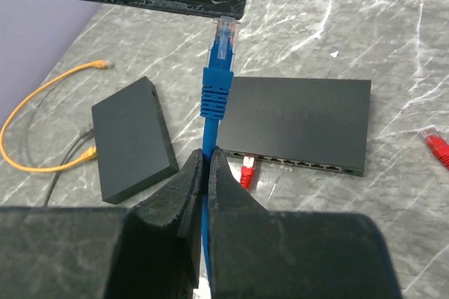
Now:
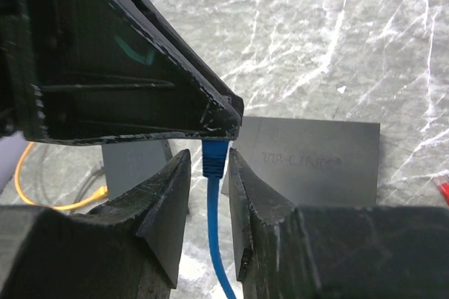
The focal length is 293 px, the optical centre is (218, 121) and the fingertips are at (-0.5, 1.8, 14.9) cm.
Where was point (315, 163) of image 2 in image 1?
[307, 118]
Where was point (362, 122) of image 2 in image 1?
[353, 79]
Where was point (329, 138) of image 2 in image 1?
[321, 95]
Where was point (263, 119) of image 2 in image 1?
[258, 79]
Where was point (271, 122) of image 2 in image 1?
[265, 82]
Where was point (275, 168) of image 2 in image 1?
[268, 124]
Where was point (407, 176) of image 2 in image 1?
[395, 132]
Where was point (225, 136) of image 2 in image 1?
[230, 12]
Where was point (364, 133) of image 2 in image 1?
[355, 89]
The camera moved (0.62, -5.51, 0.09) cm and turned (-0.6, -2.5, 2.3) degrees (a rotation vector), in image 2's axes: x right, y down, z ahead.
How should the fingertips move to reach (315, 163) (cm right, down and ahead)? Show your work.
Match in image 1: (307, 118)
Lens distortion: small
Corrected for the turn = (307, 118) rotated by (0.6, 2.5, -2.3) degrees = (321, 111)
Shift in y = 111 - 163 = -52 px
Pixels from centre = 111 - 121 = -10 px
Depth = (focal length · move down - pixels from centre · move ahead) / shift = (293 · (-5.51) - (-10) · 0.09) / (-52) = (-1614.43 - (-0.9)) / (-52) = -1613.53 / (-52) = 31.0 cm
Right of the camera = (x - centre x) · depth / focal length = (315 - 218) · 31.0 / 293 = 10.3 cm
Down from the camera = (y - centre y) · depth / focal length = (163 - 121) · 31.0 / 293 = 4.4 cm
From the fingertips = (right, down, depth) - fingertips = (10.3, 4.4, 31.0) - (-0.5, 1.8, 14.9) = (10.8, 2.6, 16.1) cm
Is that point where the fingertips would close? no
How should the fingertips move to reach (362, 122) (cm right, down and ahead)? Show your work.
Match in image 1: (353, 79)
Lens distortion: small
Corrected for the turn = (353, 79) rotated by (0.6, 2.5, -2.3) degrees = (367, 69)
Shift in y = 69 - 122 = -53 px
Pixels from centre = 69 - 121 = -52 px
Depth = (focal length · move down - pixels from centre · move ahead) / shift = (293 · (-5.51) - (-52) · 0.09) / (-53) = (-1614.43 - (-4.68)) / (-53) = -1609.75 / (-53) = 30.4 cm
Right of the camera ≈ 15.1 cm
Down from the camera ≈ 0.1 cm
From the fingertips = (right, down, depth) - fingertips = (15.1, 0.1, 30.4) - (-0.5, 1.8, 14.9) = (15.6, -1.7, 15.5) cm
Is that point where the fingertips would close? no
